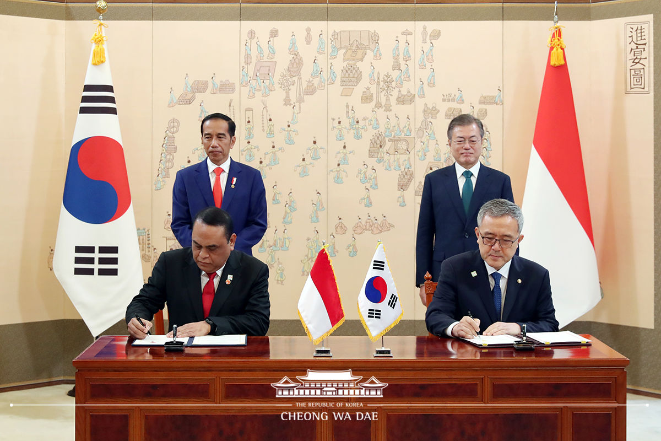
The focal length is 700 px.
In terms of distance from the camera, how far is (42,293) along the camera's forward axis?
5273 millimetres

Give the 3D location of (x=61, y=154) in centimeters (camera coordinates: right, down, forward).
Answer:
(-203, -50, 529)

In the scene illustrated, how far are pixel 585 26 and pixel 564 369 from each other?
364 cm

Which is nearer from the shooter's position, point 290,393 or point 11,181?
point 290,393

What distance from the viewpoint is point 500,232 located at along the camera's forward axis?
2.92 meters

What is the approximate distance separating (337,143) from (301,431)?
128 inches

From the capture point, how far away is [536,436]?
95.2 inches

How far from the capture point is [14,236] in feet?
16.9

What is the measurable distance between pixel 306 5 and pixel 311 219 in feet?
5.37

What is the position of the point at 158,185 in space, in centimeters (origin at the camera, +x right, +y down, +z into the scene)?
(-131, -27, 536)

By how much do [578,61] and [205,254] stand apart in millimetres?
3615

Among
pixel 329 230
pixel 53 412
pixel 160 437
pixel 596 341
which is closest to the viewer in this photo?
pixel 160 437

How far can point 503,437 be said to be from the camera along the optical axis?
7.93ft

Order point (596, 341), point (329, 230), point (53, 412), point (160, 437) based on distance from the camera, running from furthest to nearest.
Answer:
1. point (329, 230)
2. point (53, 412)
3. point (596, 341)
4. point (160, 437)

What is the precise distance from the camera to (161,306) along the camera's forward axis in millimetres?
3240

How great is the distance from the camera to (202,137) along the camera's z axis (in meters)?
4.14

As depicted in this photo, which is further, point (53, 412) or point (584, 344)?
point (53, 412)

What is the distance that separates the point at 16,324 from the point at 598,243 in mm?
4374

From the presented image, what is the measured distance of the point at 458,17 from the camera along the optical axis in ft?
17.6

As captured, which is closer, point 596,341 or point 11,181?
point 596,341

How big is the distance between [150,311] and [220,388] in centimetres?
82

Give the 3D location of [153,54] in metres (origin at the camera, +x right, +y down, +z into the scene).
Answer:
(-1.34, -1.26, 5.32)

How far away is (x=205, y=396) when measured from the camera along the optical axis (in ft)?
7.99
